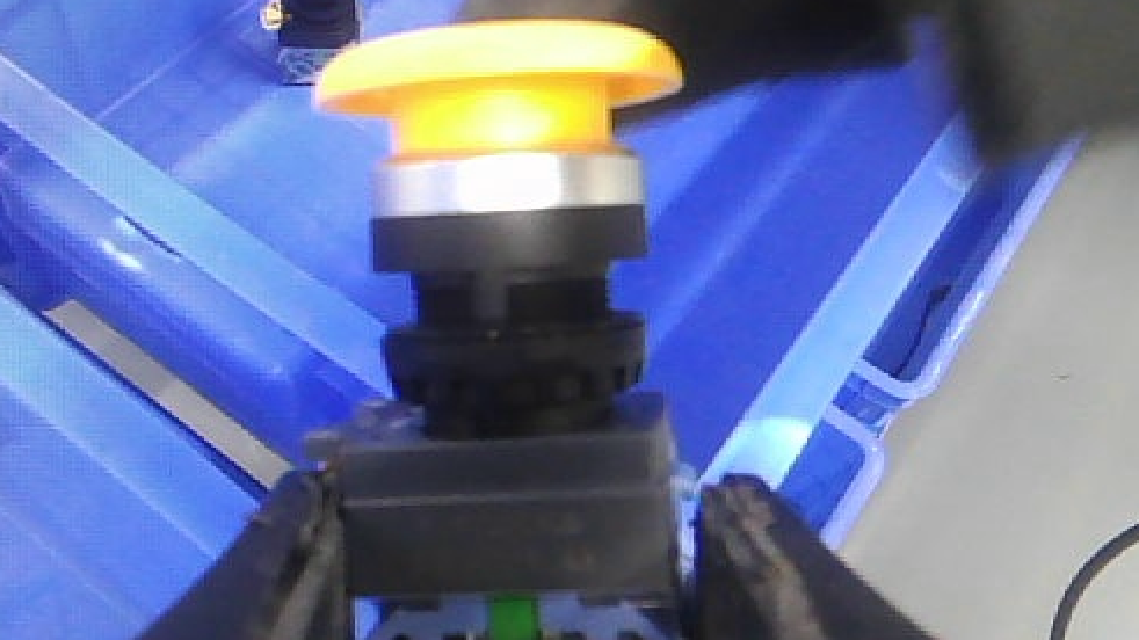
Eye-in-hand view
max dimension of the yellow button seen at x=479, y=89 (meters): 0.037
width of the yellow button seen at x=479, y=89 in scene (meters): 0.012
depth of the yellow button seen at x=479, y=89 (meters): 0.108
